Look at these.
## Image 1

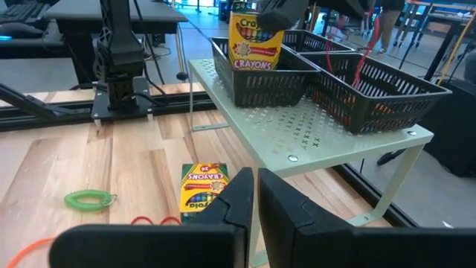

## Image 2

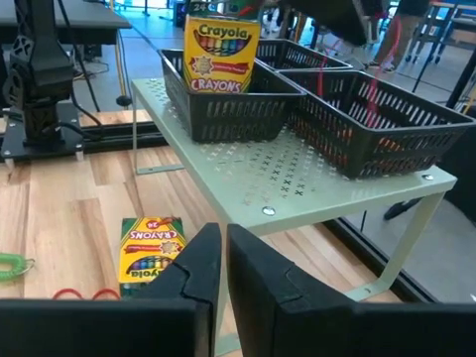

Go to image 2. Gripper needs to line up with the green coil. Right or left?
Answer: Left
